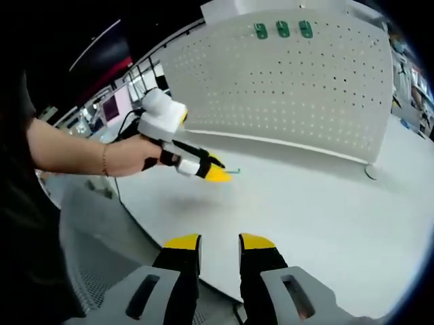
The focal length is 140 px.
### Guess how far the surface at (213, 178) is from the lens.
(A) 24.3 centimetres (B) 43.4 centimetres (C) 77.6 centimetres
(A) 24.3 centimetres

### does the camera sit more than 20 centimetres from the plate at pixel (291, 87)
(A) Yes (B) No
(A) Yes

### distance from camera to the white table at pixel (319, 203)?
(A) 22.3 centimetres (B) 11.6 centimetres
(A) 22.3 centimetres

